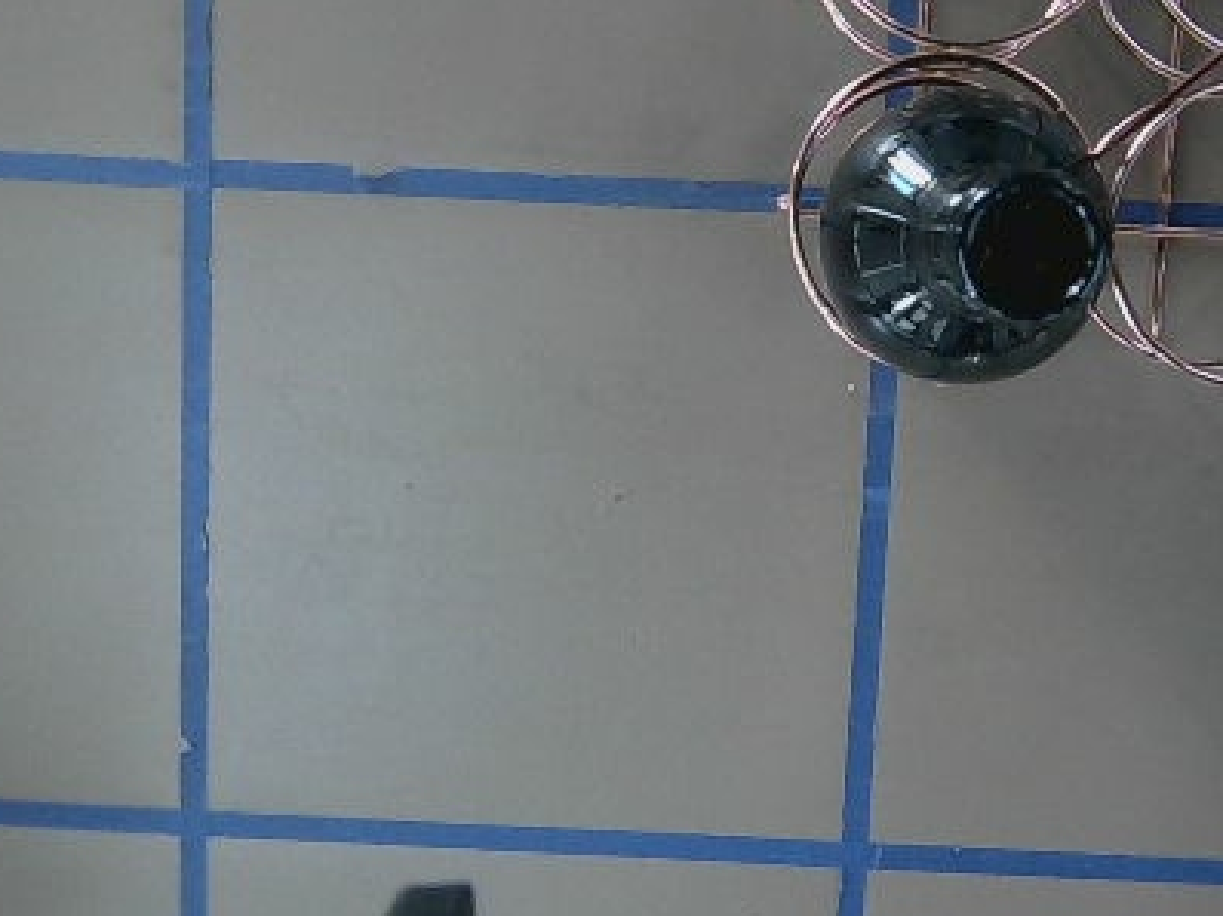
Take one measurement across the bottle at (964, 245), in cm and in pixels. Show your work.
Physical size ≈ 6.9 cm
Opposite edges: (964, 90), (964, 379)
Size in pixels = 379 - 90 = 289 px
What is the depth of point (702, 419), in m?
0.508
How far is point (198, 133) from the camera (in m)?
0.497
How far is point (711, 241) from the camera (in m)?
0.500
